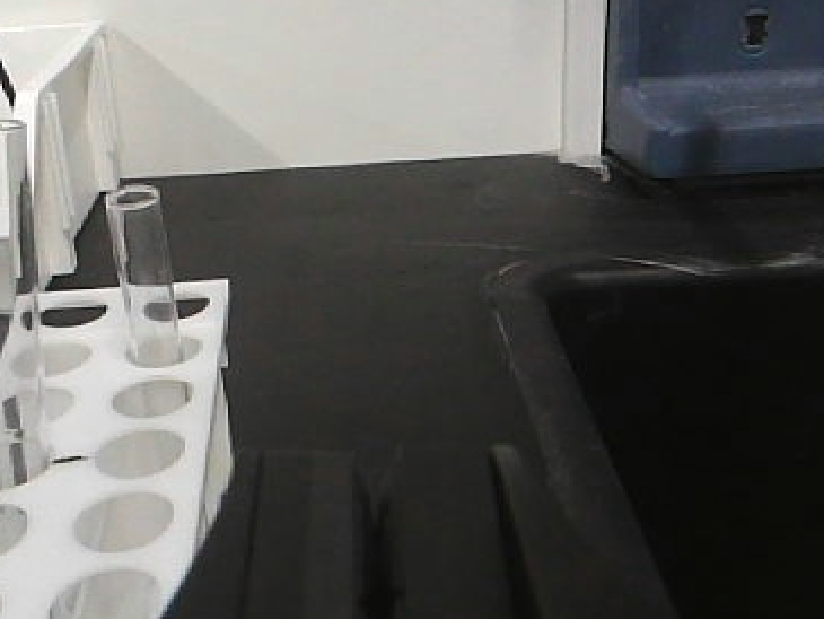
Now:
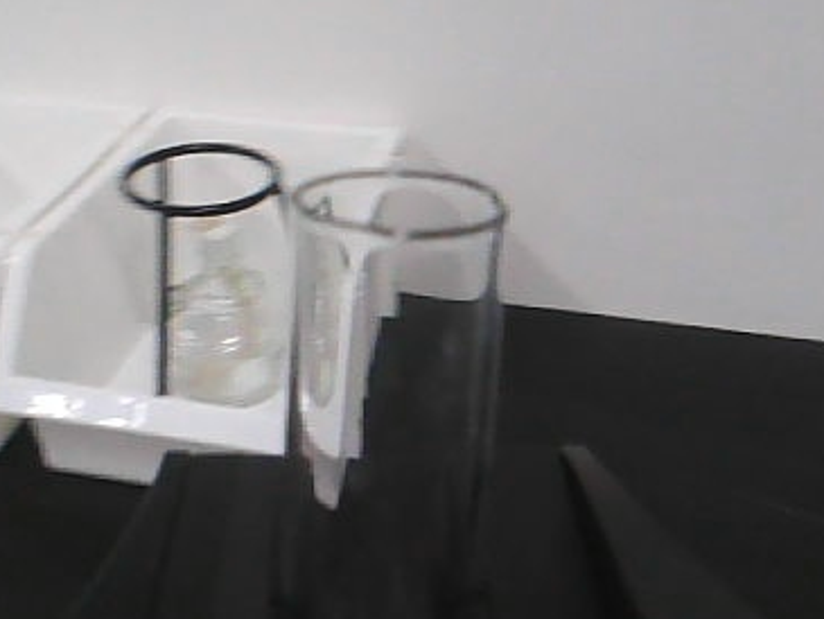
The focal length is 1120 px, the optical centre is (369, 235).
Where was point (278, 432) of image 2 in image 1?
[10, 224]
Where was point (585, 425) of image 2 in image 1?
[288, 228]
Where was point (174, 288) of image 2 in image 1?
out of view
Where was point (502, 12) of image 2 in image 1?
out of view
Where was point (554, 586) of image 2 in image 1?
on the gripper
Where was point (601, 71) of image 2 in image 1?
out of view
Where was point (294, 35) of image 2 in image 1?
out of view
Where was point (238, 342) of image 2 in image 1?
out of view
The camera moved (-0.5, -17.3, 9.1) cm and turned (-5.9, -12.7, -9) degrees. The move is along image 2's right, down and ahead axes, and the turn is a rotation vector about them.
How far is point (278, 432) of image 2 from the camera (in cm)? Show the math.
In image 1: (10, 224)
Lens distortion: small
Without the rotation = (10, 224) rotated by (5.9, 12.7, 9) degrees = (282, 76)
Disparity in y = 76 − 432 = -356 px
Pixels from centre = 76 − 235 = -159 px
Depth = (focal length × move down − pixels from centre × move ahead) ÷ disparity = (1120 × (-17.3) − (-159) × 9.1) ÷ (-356) = (-19376 − (-1446.9)) ÷ (-356) = -17929.1 ÷ (-356) = 50.4 cm
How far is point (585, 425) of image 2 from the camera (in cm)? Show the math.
In image 1: (288, 228)
Lens distortion: small
Without the rotation = (288, 228) rotated by (5.9, 12.7, 9) degrees = (548, 119)
Disparity in y = 119 − 425 = -306 px
Pixels from centre = 119 − 235 = -116 px
Depth = (focal length × move down − pixels from centre × move ahead) ÷ disparity = (1120 × (-17.3) − (-116) × 9.1) ÷ (-306) = (-19376 − (-1055.6)) ÷ (-306) = -18320.4 ÷ (-306) = 59.9 cm
